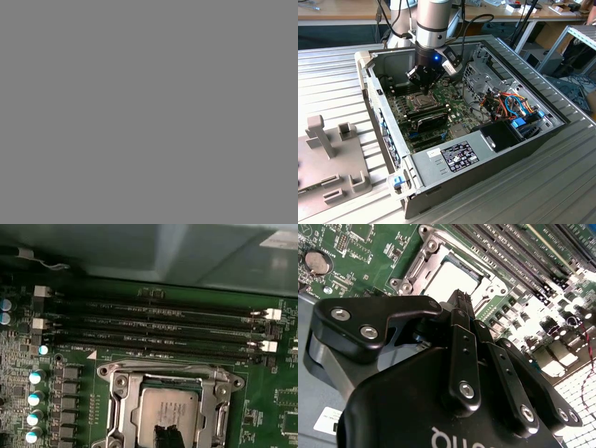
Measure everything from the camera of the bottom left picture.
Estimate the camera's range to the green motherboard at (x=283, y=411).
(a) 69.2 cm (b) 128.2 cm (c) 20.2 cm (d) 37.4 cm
c
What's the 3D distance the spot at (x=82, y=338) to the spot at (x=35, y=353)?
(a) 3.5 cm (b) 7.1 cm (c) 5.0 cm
a
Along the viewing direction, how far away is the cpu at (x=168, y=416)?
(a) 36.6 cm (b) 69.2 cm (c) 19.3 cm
c
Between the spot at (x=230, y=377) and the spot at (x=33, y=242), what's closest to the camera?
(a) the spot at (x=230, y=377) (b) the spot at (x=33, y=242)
b
